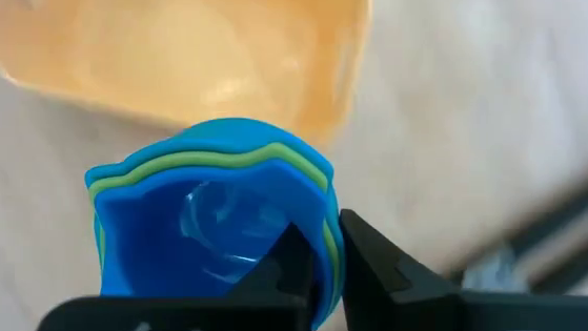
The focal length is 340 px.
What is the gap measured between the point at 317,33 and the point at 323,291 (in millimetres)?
242

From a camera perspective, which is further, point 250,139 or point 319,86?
point 319,86

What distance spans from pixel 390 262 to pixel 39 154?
27.1cm

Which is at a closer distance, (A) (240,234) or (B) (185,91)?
(A) (240,234)

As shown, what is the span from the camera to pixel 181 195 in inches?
4.71

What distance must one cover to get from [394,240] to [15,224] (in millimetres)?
307

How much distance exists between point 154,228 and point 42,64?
0.182 metres

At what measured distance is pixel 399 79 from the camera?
323mm

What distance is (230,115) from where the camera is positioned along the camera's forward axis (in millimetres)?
276

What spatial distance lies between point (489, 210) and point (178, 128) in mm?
308

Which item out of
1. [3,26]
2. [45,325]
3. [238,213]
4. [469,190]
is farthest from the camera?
[469,190]

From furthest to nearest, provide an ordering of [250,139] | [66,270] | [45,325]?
1. [66,270]
2. [250,139]
3. [45,325]

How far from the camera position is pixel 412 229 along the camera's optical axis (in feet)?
1.057

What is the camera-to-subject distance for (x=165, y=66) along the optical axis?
26.4cm

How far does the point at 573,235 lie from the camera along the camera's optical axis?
0.363m

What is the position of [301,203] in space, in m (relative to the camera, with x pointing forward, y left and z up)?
(0.089, -0.002, -0.010)

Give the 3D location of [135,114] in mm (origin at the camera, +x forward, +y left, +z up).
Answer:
(253, 120, 39)

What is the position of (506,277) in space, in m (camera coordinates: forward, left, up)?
(0.334, -0.207, -0.110)

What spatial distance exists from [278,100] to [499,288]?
10.84 inches

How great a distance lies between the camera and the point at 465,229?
338 millimetres

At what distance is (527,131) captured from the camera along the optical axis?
361 millimetres

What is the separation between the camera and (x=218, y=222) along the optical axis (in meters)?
0.128

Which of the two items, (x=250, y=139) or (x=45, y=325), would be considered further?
(x=250, y=139)
